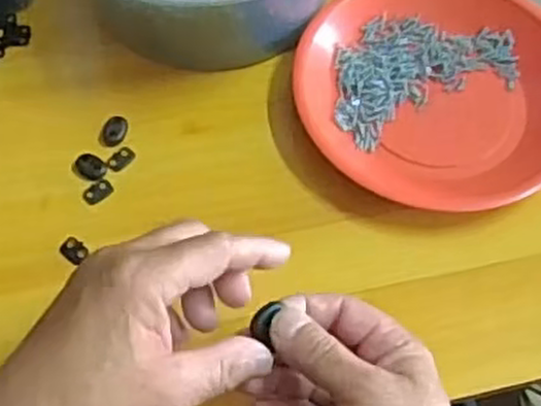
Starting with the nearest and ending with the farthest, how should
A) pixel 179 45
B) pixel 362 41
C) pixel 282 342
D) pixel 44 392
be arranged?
pixel 44 392 → pixel 282 342 → pixel 179 45 → pixel 362 41

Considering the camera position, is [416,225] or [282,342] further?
[416,225]

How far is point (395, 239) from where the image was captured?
525 mm

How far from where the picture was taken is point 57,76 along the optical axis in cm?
56.2

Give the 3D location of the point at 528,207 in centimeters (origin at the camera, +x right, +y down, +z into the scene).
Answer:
(17.1, 0.3, 51.2)

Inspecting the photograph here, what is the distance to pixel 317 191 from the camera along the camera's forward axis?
0.530 m

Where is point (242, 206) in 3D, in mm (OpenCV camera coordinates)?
(-18, 2, 521)

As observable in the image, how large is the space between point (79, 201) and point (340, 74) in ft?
0.645

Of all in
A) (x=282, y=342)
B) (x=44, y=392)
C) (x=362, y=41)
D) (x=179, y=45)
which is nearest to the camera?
(x=44, y=392)

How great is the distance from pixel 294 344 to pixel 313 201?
0.166 m

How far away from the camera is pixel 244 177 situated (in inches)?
20.71

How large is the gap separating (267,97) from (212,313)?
0.635 ft

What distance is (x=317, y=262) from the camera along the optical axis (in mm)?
523

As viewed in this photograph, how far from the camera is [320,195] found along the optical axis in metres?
0.529

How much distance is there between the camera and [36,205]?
0.512 meters

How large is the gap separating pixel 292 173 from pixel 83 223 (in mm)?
140

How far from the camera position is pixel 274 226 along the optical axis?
1.714ft

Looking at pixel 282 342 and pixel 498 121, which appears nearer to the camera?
pixel 282 342

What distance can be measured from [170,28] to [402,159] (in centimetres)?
17.4

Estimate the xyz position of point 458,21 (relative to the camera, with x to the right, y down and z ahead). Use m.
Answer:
(0.138, -0.134, 0.566)

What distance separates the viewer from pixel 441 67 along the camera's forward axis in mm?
550

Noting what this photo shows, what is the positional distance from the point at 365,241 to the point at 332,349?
165 mm

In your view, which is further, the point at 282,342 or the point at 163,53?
the point at 163,53
